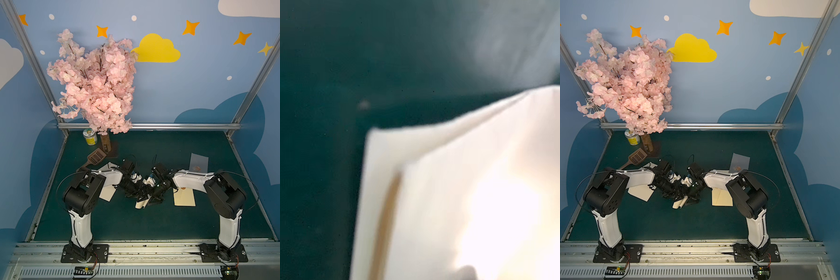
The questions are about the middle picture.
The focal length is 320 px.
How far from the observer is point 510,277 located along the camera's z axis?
0.350 feet

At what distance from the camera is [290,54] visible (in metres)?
0.037

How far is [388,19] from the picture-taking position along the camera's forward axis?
1.62 inches

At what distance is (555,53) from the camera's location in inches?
2.67
